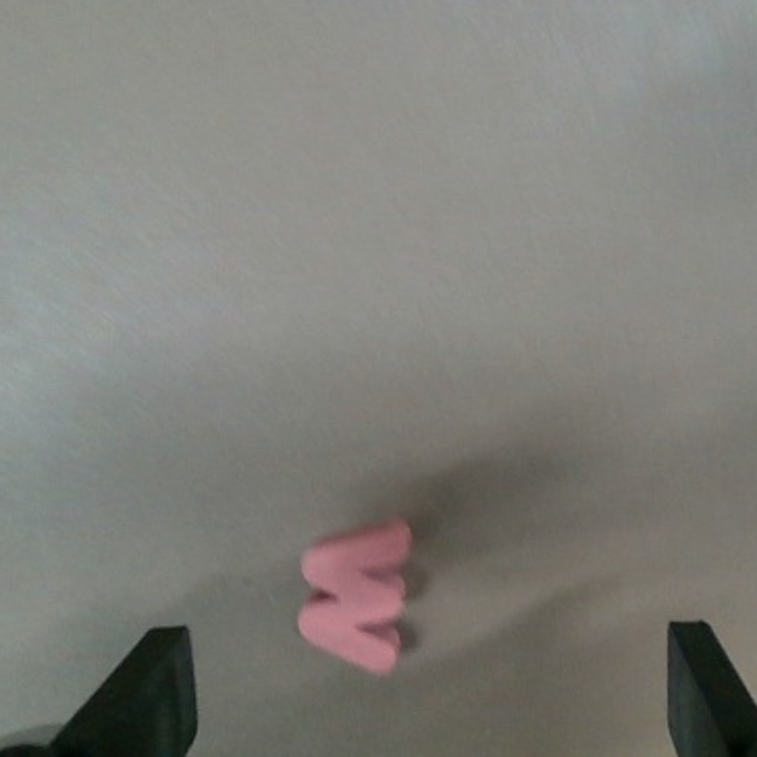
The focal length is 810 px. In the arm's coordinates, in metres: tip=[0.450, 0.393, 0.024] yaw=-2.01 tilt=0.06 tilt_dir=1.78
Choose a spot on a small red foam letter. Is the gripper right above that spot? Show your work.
Small red foam letter: pixel (360, 599)
Where the gripper would land: (445, 570)
Gap right in the picture: about -0.019 m
Gap up in the picture: about -0.004 m
Picture right, in the arm's axes = (cos(yaw), sin(yaw)) = (cos(-2.01), sin(-2.01)) = (-0.425, -0.905)
Picture up, in the arm's axes = (-sin(yaw), cos(yaw)) = (0.905, -0.425)
Move = gap right * picture right + gap up * picture up = -0.019 * (-0.425, -0.905) + (-0.004) * (0.905, -0.425) = (0.004, 0.019) m
Goal = tip + move = (0.450, 0.393) + (0.004, 0.019) = (0.454, 0.412) m
Distance to move = sqrt(0.004^2 + 0.019^2) = 0.019 m
Lined up (within 0.02 m)? 0.019 < 0.02, so yes
